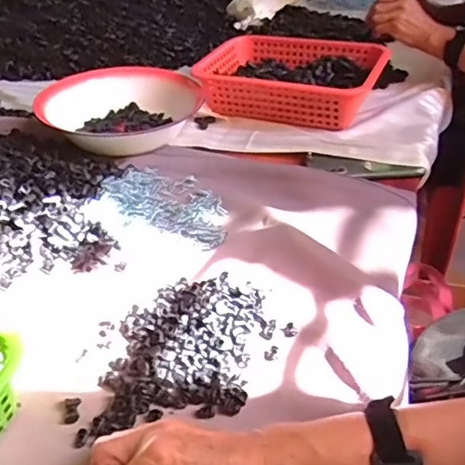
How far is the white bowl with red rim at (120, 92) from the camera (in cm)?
85.7
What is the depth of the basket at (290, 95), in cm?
93.4
